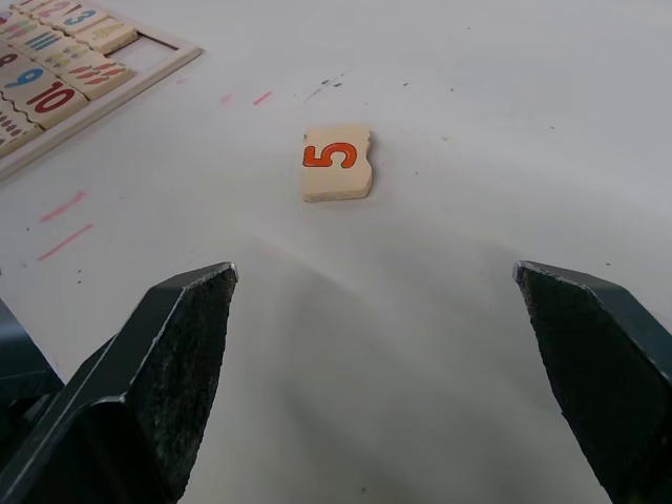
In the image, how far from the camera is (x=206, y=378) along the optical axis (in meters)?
0.080

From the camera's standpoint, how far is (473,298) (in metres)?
0.115

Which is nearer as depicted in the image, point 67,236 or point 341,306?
point 341,306

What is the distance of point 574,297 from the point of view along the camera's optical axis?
7.7 cm

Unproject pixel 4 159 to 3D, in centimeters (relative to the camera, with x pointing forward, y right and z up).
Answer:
(19.1, -15.6, 4.3)

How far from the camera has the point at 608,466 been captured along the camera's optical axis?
0.221 feet

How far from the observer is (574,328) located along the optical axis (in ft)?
0.251

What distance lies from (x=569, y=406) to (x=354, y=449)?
0.159 ft

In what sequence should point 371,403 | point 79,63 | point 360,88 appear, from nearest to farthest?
point 371,403, point 360,88, point 79,63

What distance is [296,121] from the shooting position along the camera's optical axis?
0.581 ft

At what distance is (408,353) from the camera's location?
4.29 inches

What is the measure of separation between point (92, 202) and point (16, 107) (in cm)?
10.2

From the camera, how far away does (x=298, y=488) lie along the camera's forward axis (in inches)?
3.65

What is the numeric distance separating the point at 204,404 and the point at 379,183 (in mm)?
98

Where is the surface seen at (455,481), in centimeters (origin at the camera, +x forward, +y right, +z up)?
(8.9, 2.7, -5.1)

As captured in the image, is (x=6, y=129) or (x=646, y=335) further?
(x=6, y=129)

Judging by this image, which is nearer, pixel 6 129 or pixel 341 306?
pixel 341 306

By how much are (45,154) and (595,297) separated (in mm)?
224

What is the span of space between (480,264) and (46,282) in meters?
0.148

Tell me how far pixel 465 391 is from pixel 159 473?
0.233 ft

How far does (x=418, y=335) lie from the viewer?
0.112 m

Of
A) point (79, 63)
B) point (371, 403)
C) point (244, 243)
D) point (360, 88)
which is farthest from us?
point (79, 63)

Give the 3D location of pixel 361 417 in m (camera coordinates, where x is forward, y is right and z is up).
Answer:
(0.101, 0.007, -0.042)
